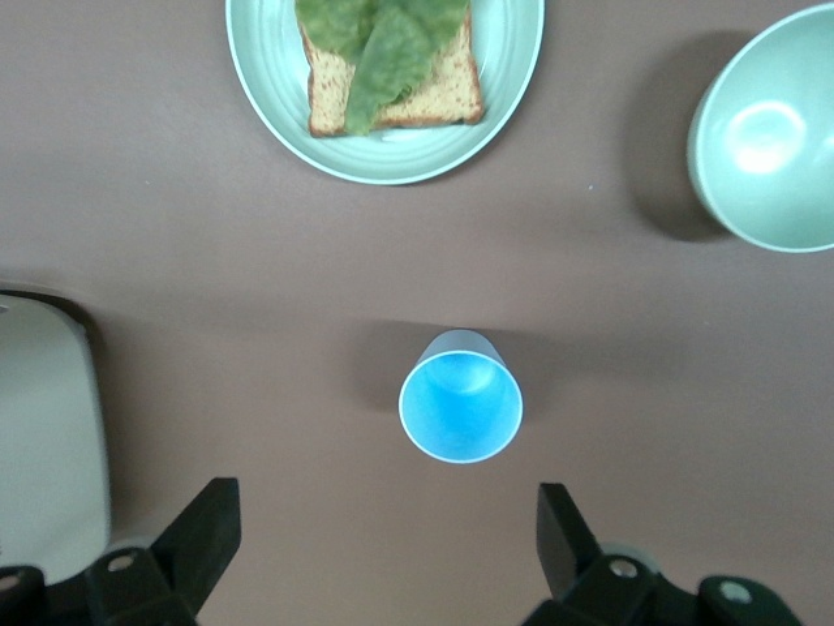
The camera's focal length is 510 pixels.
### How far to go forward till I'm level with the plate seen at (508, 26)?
179 mm.

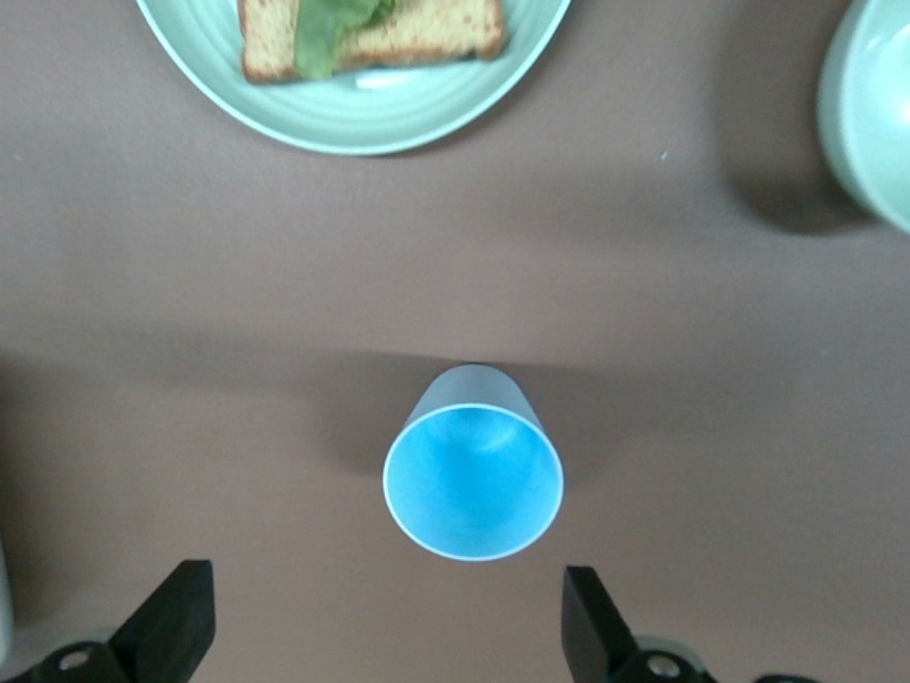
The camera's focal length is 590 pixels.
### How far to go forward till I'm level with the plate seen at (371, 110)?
127 mm.

